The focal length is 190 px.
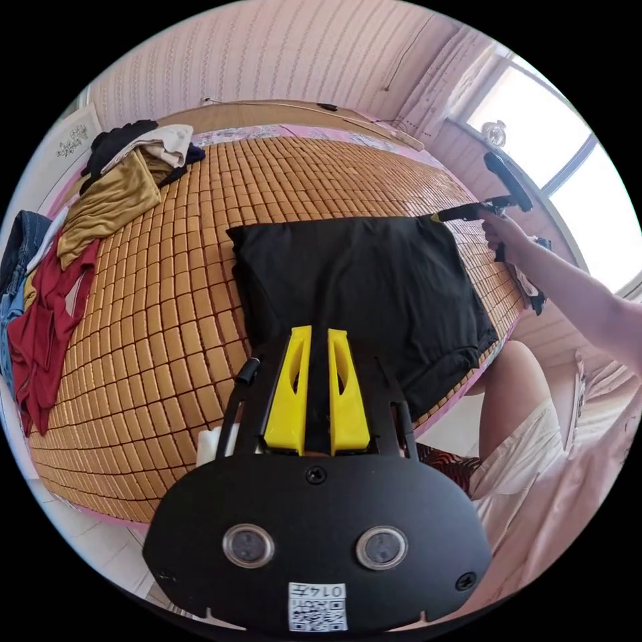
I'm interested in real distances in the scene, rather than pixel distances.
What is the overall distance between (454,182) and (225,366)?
133.6cm

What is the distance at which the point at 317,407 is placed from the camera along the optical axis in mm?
205

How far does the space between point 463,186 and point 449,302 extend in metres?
1.104

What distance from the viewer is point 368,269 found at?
0.926 feet

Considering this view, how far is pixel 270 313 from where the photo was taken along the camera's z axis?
0.213 metres

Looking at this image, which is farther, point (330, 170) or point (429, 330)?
point (330, 170)

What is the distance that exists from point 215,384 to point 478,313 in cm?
51.3

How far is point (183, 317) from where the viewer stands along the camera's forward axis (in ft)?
0.653

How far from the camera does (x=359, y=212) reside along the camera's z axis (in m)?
0.355

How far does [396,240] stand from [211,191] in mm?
385

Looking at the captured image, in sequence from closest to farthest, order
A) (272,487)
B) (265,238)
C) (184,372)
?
(272,487)
(184,372)
(265,238)

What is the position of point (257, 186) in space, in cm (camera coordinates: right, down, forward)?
(-13.7, -29.4, 31.1)

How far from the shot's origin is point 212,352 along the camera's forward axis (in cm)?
19.9

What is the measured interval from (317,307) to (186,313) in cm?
17.0

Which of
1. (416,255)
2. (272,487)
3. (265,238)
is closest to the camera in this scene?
(272,487)

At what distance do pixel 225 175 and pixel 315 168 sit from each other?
22.5 centimetres

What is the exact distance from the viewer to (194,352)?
19.2cm

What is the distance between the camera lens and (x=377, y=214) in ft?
1.220

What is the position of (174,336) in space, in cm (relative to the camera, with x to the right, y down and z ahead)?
(-18.5, 1.0, 18.9)

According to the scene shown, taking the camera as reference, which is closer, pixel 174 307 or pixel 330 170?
pixel 174 307

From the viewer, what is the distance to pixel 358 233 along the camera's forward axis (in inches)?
11.75

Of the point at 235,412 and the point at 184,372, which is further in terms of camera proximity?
the point at 184,372

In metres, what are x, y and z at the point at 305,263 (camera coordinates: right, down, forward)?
(-0.026, -0.091, 0.253)
